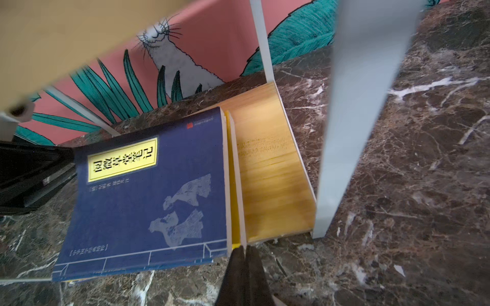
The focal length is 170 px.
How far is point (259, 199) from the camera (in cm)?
17.7
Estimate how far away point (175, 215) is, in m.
0.146
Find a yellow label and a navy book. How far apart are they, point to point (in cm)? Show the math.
Yellow label: pixel (131, 157), depth ~ 19.0 cm
Navy book: pixel (150, 217), depth ~ 15.4 cm
Difference in the image plane ~ 6.4 cm
Depth difference = 19.0 - 15.4 = 3.6 cm
Straight-line distance = sqrt(difference in the image plane**2 + depth difference**2) = sqrt(6.4**2 + 3.6**2) = 7.3 cm
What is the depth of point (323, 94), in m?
0.259
